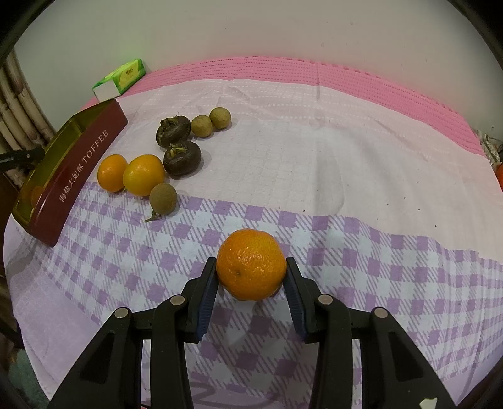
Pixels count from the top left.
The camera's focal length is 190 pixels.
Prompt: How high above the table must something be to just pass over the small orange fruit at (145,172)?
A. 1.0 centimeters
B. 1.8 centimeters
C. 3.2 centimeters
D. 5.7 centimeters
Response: C. 3.2 centimeters

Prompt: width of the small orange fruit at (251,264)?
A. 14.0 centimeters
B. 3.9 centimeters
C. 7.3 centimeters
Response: B. 3.9 centimeters

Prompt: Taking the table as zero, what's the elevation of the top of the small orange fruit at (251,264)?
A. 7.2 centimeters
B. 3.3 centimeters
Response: B. 3.3 centimeters

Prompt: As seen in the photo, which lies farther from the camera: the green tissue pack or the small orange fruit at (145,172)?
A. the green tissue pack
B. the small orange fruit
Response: A. the green tissue pack

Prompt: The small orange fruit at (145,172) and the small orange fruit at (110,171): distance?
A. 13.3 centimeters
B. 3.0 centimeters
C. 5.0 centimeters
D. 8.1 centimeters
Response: C. 5.0 centimeters

